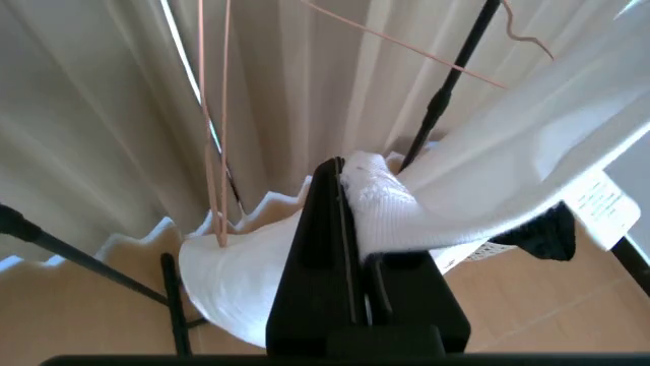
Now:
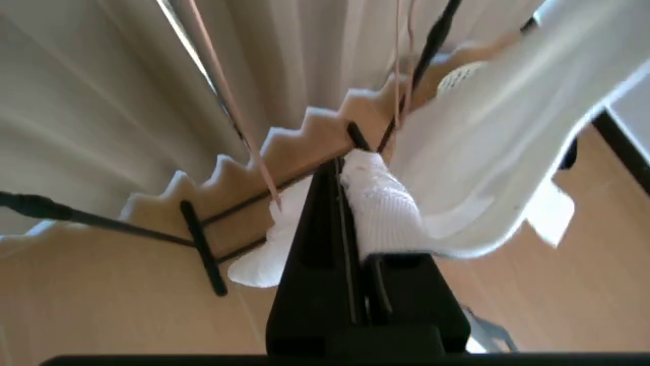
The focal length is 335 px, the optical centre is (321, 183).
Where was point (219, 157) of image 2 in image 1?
[210, 211]
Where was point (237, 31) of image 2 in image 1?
[250, 90]
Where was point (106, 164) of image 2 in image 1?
[94, 201]
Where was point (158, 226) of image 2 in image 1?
[133, 277]
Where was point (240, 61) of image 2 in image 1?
[248, 119]
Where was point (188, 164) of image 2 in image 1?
[177, 213]
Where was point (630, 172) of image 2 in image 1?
[630, 277]
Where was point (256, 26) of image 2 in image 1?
[268, 88]
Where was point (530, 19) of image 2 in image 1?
hidden
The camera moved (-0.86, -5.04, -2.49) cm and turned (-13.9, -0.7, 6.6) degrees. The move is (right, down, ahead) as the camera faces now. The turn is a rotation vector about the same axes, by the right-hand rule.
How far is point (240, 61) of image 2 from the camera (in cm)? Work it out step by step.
Match in image 1: (248, 119)
Lens distortion: small
Without the rotation = (248, 119) rotated by (13.9, 0.7, -6.6) degrees = (235, 39)
Disparity in y = 39 - 61 = -22 px
Pixels from centre = 39 - 183 = -144 px
Depth = (focal length · move down - pixels from centre · move ahead) / disparity = (335 · (-5.04) - (-144) · (-2.49)) / (-22) = (-1688.4 - 358.56) / (-22) = -2046.96 / (-22) = 93.0 cm
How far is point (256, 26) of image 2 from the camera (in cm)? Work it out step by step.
Match in image 1: (268, 88)
Lens distortion: small
Without the rotation = (268, 88) rotated by (13.9, 0.7, -6.6) degrees = (250, 0)
Disparity in y = 0 - 26 = -26 px
Pixels from centre = 0 - 183 = -183 px
Depth = (focal length · move down - pixels from centre · move ahead) / disparity = (335 · (-5.04) - (-183) · (-2.49)) / (-26) = (-1688.4 - 455.67) / (-26) = -2144.07 / (-26) = 82.5 cm
